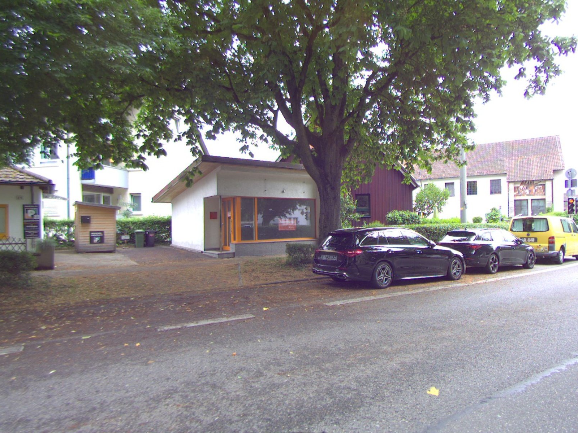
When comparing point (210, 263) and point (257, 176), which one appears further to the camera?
point (257, 176)

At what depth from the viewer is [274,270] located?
10126 millimetres

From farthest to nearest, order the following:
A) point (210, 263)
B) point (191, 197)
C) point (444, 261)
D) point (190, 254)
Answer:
point (191, 197) → point (190, 254) → point (210, 263) → point (444, 261)

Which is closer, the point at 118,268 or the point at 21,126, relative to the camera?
the point at 21,126

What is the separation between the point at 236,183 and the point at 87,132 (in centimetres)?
611

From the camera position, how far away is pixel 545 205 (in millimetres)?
47442

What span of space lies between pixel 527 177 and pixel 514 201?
3.63 m

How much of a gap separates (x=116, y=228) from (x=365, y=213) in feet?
47.1

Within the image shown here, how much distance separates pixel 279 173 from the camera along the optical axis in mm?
16218

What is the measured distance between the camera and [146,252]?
15.7 meters

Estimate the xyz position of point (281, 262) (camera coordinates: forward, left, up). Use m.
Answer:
(11.02, 0.24, -1.37)

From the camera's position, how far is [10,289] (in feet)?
23.4

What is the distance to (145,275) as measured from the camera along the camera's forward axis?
32.1ft

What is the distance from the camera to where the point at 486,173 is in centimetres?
5353

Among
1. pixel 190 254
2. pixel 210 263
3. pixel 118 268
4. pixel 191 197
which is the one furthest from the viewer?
pixel 191 197

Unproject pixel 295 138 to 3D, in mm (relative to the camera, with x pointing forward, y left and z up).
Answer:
(10836, -205, 2292)

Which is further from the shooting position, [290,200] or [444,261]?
[290,200]

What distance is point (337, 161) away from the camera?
454 inches

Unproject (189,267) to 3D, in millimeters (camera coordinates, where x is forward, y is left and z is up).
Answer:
(11018, 3064, -1520)

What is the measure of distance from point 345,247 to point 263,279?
2.47 metres

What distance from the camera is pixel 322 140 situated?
11.5 metres

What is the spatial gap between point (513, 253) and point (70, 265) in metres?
15.0

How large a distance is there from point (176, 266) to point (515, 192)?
53185 mm
